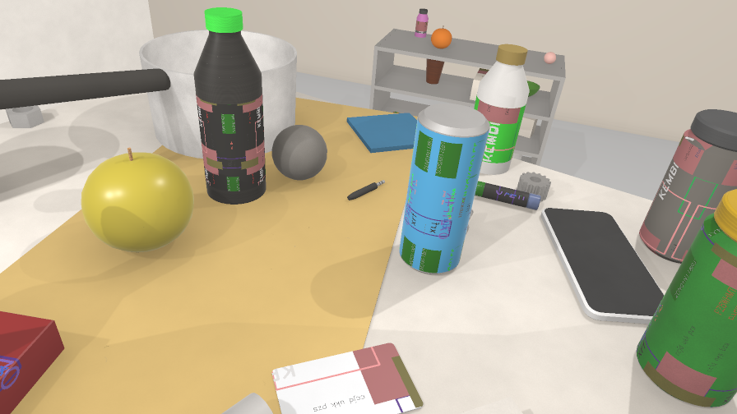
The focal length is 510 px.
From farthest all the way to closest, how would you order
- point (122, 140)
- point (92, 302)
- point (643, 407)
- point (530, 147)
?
point (530, 147)
point (122, 140)
point (92, 302)
point (643, 407)

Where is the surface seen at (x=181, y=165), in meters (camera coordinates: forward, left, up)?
(0.545, 0.199, 0.044)

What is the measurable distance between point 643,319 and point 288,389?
0.28 meters

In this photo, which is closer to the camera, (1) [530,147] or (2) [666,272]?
(2) [666,272]

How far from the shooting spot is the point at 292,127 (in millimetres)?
514

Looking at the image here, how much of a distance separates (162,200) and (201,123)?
0.10 m

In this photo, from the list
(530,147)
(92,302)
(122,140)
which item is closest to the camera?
(92,302)

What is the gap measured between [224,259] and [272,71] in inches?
8.58

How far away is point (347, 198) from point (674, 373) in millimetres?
306

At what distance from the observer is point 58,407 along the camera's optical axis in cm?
30.2

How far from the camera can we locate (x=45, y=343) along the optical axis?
0.32 m

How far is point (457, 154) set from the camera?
0.36 metres

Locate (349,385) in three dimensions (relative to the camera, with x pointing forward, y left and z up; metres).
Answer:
(0.330, 0.012, -0.115)

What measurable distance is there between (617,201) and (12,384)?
55.1 centimetres

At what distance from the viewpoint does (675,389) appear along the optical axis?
33.5 centimetres

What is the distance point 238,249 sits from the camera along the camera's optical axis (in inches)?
17.19

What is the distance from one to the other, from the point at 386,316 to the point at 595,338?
0.16 meters

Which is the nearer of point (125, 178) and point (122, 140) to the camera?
point (125, 178)

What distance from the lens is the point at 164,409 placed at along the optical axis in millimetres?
307

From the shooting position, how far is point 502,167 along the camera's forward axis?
582 millimetres

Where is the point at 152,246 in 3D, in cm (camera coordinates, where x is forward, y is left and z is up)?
(40.3, 16.9, -3.1)

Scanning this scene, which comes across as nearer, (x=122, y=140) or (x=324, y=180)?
(x=324, y=180)

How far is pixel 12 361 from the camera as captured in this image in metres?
0.29
